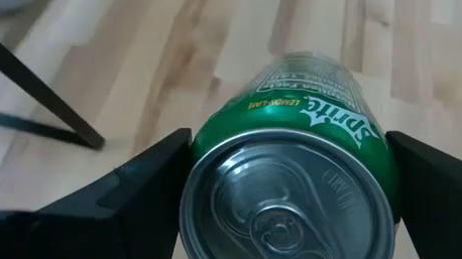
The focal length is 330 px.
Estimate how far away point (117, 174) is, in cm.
7.2
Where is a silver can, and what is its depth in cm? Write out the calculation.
Position in the image: (272, 181)
Edge pixels: (183, 197), (384, 197)
Apparent size = 384 - 183 = 201 px
Real size ≈ 4.8 cm
Depth = focal length · real size / apparent size = 330 · 4.8 / 201 = 7.9 cm
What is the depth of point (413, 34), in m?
0.365
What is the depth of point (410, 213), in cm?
8.9
